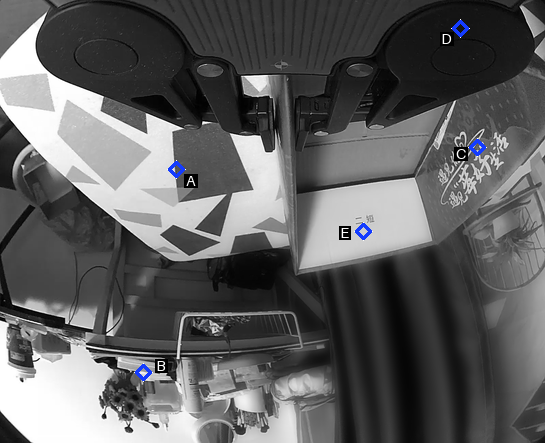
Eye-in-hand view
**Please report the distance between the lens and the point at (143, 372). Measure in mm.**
670 millimeters

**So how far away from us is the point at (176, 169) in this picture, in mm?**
306 millimeters

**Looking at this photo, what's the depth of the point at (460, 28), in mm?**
34 millimeters

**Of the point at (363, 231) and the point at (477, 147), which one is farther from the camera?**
The point at (363, 231)

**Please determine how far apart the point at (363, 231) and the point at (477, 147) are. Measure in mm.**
191 millimeters

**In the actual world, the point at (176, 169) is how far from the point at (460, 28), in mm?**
322 millimeters

